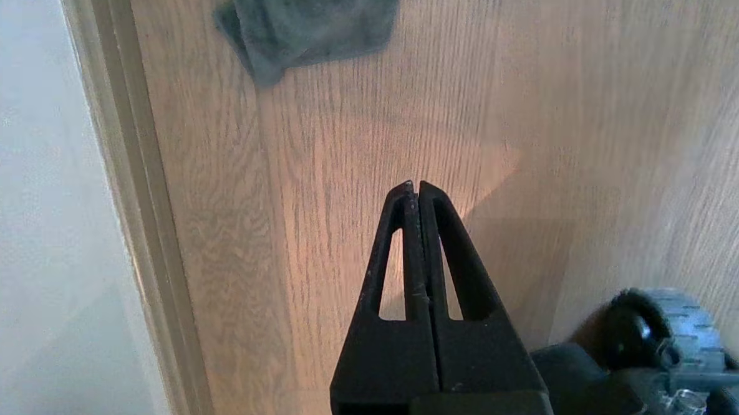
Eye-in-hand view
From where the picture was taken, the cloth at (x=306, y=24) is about 0.395 m away.
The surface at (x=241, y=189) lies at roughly 0.491 m from the camera.
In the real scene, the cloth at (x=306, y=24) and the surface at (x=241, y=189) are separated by 0.204 m, point to point.
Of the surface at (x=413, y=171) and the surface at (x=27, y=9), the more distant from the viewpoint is the surface at (x=413, y=171).
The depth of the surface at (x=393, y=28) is 0.422 m.
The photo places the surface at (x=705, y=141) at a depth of 0.453 m.
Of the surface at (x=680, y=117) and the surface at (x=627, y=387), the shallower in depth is the surface at (x=627, y=387).
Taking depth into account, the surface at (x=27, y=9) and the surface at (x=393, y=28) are 0.303 m apart.
